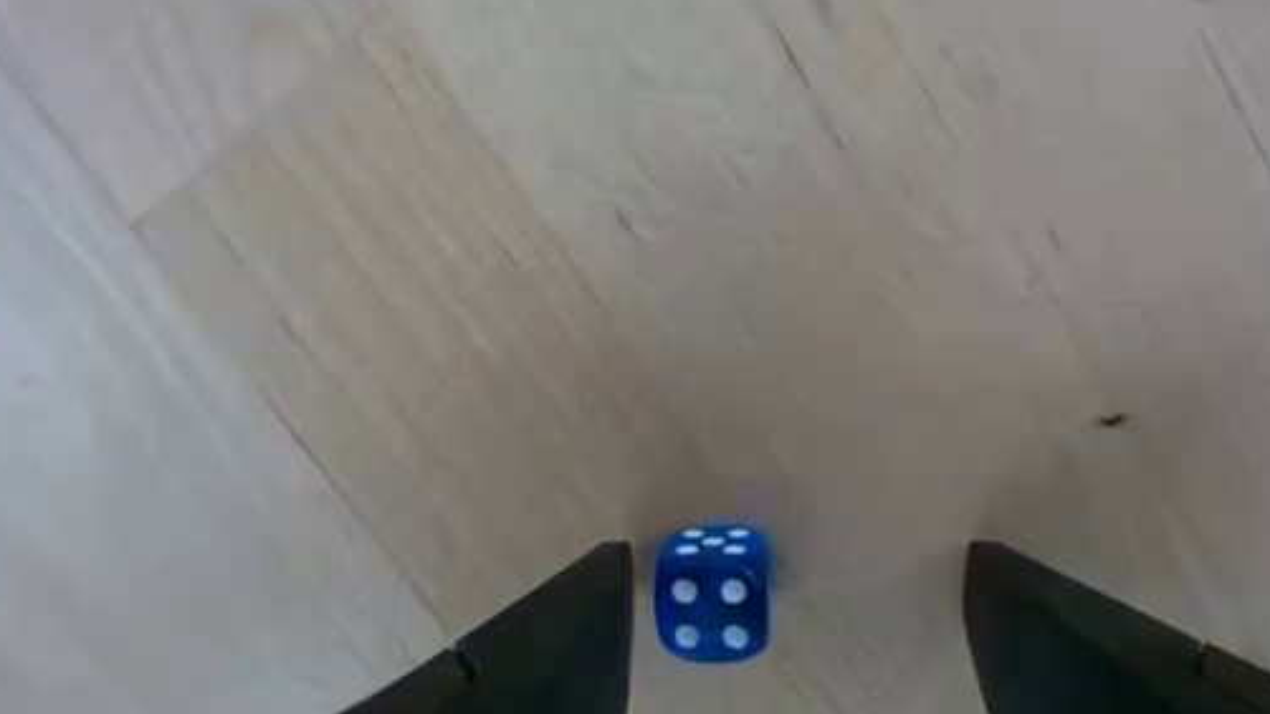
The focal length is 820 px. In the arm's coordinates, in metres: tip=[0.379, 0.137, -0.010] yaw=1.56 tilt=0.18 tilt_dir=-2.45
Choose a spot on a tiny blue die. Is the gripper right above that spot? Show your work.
Tiny blue die: at (717, 596)
Going straight down, the gripper lands at: (808, 581)
Gap right in the image ≈ -0.011 m
Gap up in the image ≈ 0.003 m
Image right, in the arm's axes = (cos(yaw), sin(yaw)) = (cos(1.56), sin(1.56)) = (0.011, 1.000)
Image up, in the arm's axes = (-sin(yaw), cos(yaw)) = (-1.000, 0.011)
Move = gap right × image right + gap up × image up = -0.011 × (0.011, 1.000) + 0.003 × (-1.000, 0.011) = (-0.003, -0.011) m
Target = tip + move = (0.379, 0.137) + (-0.003, -0.011) = (0.376, 0.126) m
Distance to move = √((-0.003)² + (-0.011)²) = 0.011 m
Lined up (within 0.02 m)? 0.011 < 0.02, so yes
